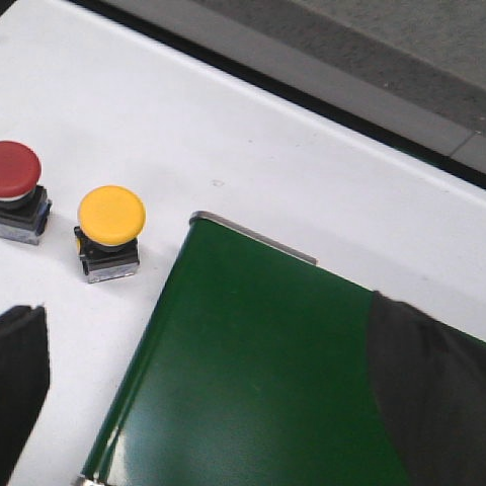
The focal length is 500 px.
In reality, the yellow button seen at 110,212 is 3.7 cm wide.
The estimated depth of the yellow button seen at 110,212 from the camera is 28.2 cm.
